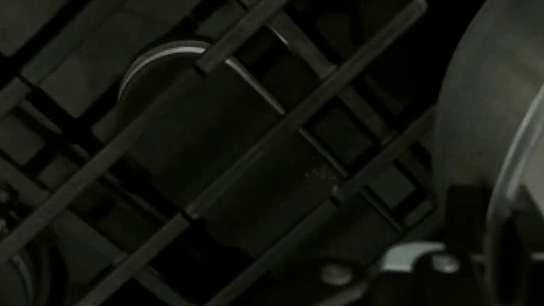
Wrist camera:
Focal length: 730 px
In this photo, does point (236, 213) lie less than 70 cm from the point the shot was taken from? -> yes
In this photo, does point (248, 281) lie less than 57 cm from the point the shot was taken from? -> yes
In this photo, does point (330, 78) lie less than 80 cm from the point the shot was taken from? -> yes
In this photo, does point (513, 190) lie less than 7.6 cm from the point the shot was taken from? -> no
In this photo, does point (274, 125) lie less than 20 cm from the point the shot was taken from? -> no
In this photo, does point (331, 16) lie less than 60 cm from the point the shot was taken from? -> yes
